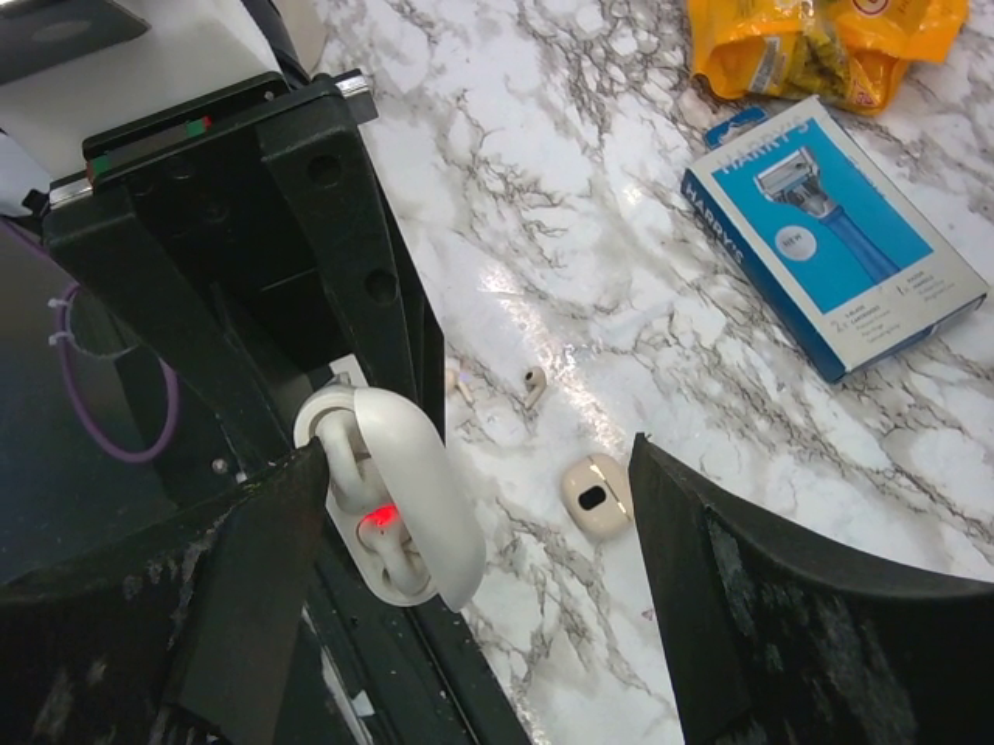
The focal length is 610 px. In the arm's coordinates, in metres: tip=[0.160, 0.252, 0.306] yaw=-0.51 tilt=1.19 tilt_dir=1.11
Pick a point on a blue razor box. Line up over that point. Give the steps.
Blue razor box: at (833, 233)
Spot straight below the gripper: (546, 534)
Error right in the image ≈ 0.213 m
Error up in the image ≈ 0.199 m
Image right, in the arm's axes = (cos(yaw), sin(yaw)) = (cos(-0.51), sin(-0.51)) = (0.873, -0.488)
Image up, in the arm's axes = (-sin(yaw), cos(yaw)) = (0.488, 0.873)
Move = error right · image right + error up · image up = 0.213 · (0.873, -0.488) + 0.199 · (0.488, 0.873) = (0.283, 0.070) m
Goal = tip + move = (0.160, 0.252) + (0.283, 0.070) = (0.443, 0.322) m
Length of the move = √(0.283² + 0.070²) = 0.292 m
Already lined up (within 0.02 m)? 0.292 ≥ 0.02, so no
